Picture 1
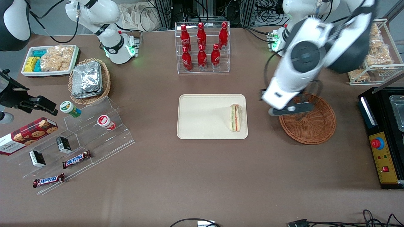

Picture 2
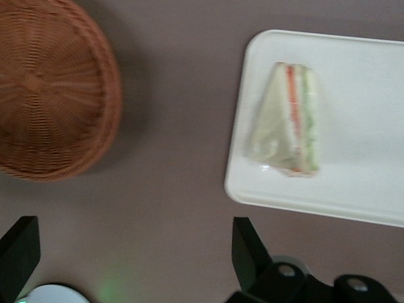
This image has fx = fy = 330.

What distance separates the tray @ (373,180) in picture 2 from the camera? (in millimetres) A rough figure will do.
478mm
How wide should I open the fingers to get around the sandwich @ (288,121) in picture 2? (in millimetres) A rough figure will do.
85mm
